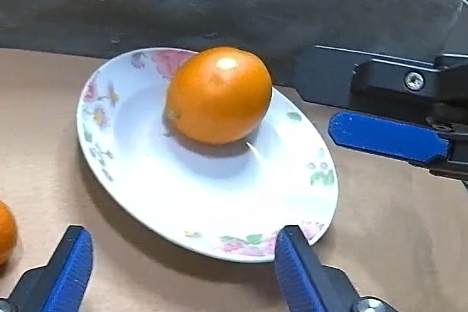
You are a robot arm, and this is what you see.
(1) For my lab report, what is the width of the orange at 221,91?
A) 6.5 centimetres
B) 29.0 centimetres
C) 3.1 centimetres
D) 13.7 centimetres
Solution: A) 6.5 centimetres
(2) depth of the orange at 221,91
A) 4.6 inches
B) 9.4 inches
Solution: B) 9.4 inches
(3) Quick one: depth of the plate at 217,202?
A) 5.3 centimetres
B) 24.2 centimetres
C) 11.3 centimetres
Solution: B) 24.2 centimetres
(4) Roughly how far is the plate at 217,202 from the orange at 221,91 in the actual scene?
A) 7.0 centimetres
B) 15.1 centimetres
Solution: A) 7.0 centimetres
